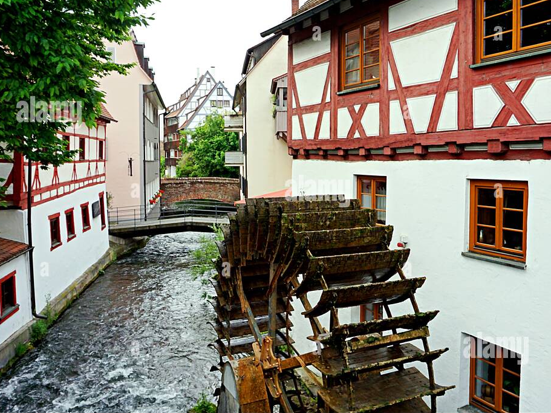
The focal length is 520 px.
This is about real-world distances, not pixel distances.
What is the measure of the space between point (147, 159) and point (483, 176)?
95.1 feet

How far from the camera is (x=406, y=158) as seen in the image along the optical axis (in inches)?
294

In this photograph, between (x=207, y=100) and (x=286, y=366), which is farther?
(x=207, y=100)

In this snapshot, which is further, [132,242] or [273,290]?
[132,242]

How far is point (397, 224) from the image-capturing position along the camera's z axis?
777 centimetres

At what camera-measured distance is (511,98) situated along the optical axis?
226 inches

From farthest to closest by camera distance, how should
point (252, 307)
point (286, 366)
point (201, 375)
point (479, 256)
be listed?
point (201, 375)
point (252, 307)
point (479, 256)
point (286, 366)

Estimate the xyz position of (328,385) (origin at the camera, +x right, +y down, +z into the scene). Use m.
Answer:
(0.59, 1.97, 5.67)

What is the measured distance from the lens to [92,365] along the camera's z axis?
13.5 meters

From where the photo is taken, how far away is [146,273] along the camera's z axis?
2353 cm

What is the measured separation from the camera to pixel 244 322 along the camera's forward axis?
1062cm

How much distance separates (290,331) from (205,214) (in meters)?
19.0

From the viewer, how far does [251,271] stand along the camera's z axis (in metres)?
9.60

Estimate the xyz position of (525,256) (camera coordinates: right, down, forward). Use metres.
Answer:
(2.84, 0.56, 5.72)

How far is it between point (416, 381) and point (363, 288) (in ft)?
4.12

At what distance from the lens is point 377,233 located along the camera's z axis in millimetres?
6796

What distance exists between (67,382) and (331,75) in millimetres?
9302

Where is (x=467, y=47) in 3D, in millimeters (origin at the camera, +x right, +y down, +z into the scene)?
(2360, -1952, 6280)

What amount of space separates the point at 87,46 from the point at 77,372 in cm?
818

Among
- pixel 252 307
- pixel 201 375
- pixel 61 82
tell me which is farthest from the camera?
pixel 201 375

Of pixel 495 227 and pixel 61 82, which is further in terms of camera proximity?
pixel 61 82

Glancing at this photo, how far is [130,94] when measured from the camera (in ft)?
98.2

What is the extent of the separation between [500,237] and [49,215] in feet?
46.3
